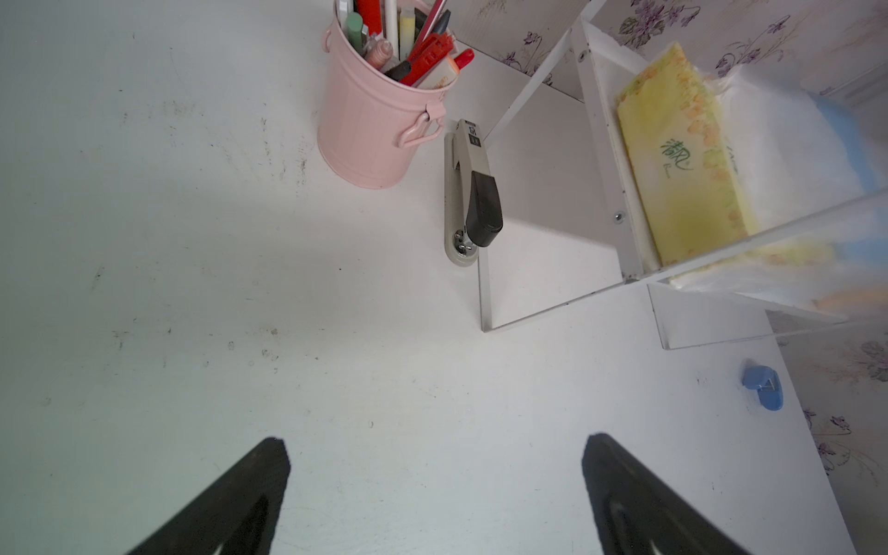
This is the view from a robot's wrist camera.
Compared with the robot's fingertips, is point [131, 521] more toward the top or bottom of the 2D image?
bottom

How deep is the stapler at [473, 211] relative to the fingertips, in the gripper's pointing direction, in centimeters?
approximately 21.3 cm

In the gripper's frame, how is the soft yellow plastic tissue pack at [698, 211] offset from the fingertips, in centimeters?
right 13.1 cm, up 4.4 cm, forward 9.1 cm

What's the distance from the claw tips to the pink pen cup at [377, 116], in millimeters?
approximately 210 mm

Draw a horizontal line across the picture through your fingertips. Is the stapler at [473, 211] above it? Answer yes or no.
yes

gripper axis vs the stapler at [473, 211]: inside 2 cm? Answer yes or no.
no

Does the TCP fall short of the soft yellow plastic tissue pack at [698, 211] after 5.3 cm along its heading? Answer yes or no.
yes

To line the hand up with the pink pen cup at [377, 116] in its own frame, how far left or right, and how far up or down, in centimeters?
left 4.4 cm, up 8.1 cm

